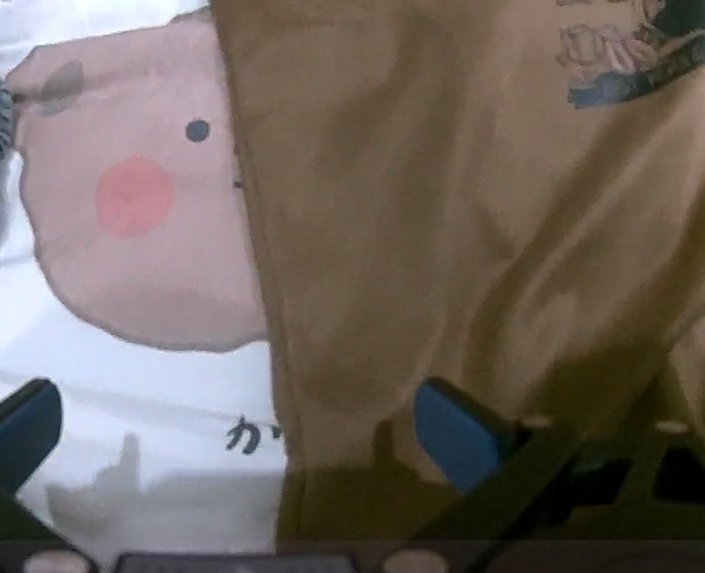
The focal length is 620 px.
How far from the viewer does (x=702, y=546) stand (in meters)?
0.060

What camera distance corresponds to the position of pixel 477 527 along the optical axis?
0.239ft

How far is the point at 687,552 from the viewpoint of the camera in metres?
0.060

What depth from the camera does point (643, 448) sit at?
89 millimetres

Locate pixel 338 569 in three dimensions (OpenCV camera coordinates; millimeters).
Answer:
(-1, 30, 61)

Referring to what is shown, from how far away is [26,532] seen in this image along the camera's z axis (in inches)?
2.44

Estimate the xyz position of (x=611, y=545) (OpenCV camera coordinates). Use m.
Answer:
(0.031, 0.031, 0.063)

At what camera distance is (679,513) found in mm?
70

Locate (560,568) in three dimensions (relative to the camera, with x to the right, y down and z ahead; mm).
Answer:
(24, 31, 60)

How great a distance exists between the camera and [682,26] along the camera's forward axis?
0.264 m

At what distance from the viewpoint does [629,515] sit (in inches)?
2.82

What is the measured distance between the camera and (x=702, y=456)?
0.279 feet
